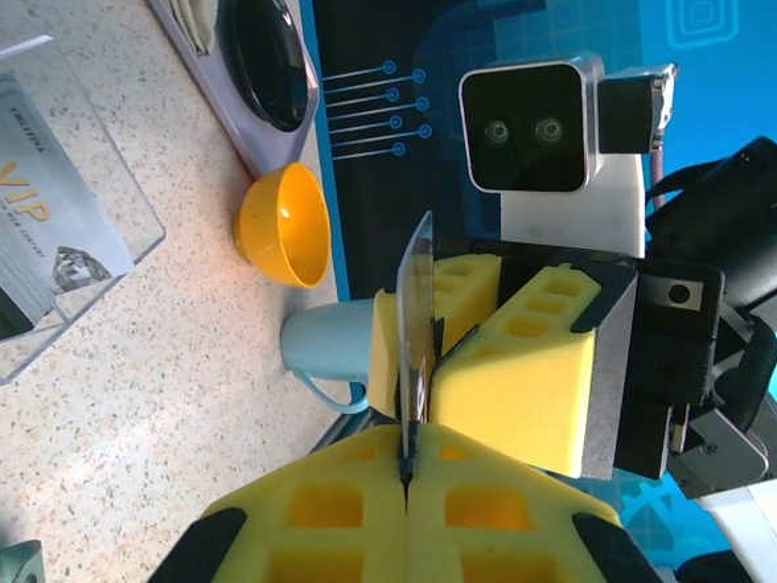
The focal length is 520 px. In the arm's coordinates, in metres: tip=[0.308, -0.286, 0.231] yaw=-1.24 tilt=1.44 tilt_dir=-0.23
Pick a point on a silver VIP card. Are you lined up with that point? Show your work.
Silver VIP card: pixel (31, 233)
Spot straight below the gripper: left of the image
Error right in the image ≈ 0.043 m
Error up in the image ≈ 0.103 m
Image right, in the arm's axes = (cos(yaw), sin(yaw)) = (cos(-1.24), sin(-1.24)) = (0.325, -0.946)
Image up, in the arm's axes = (-sin(yaw), cos(yaw)) = (0.946, 0.325)
Move = error right × image right + error up × image up = 0.043 × (0.325, -0.946) + 0.103 × (0.946, 0.325) = (0.111, -0.007) m
New position = tip + move = (0.308, -0.286) + (0.111, -0.007) = (0.419, -0.293) m
Length of the move = √(0.111² + (-0.007)²) = 0.111 m
Lined up (within 0.02 m)? 0.111 ≥ 0.02, so no
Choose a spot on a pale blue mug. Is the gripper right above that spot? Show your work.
Pale blue mug: pixel (324, 345)
Spot straight below the gripper: left of the image
Error right in the image ≈ 0.338 m
Error up in the image ≈ 0.163 m
Image right, in the arm's axes = (cos(yaw), sin(yaw)) = (cos(-1.24), sin(-1.24)) = (0.325, -0.946)
Image up, in the arm's axes = (-sin(yaw), cos(yaw)) = (0.946, 0.325)
Move = error right × image right + error up × image up = 0.338 × (0.325, -0.946) + 0.163 × (0.946, 0.325) = (0.264, -0.267) m
New position = tip + move = (0.308, -0.286) + (0.264, -0.267) = (0.572, -0.553) m
Length of the move = √(0.264² + (-0.267)²) = 0.375 m
Lined up (within 0.02 m)? 0.375 ≥ 0.02, so no
